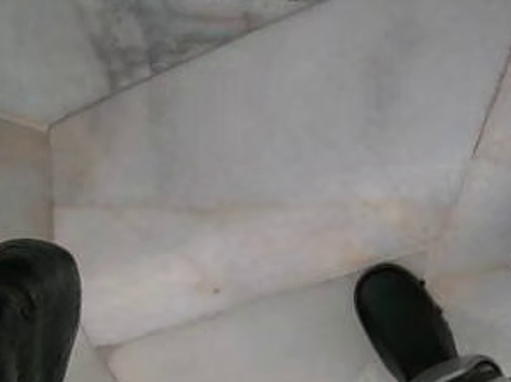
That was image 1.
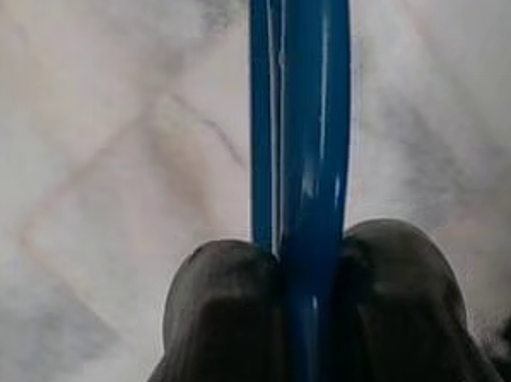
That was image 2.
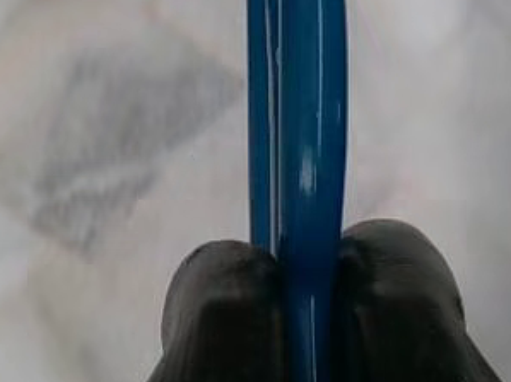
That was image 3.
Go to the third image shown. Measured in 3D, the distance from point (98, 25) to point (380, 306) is 27.7 inches.
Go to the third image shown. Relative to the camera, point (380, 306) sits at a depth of 2.8 inches.
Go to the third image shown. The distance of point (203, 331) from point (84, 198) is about 25.6 inches.
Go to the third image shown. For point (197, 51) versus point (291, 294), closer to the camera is point (291, 294).
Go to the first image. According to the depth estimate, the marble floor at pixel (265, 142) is 26.2 inches from the camera.
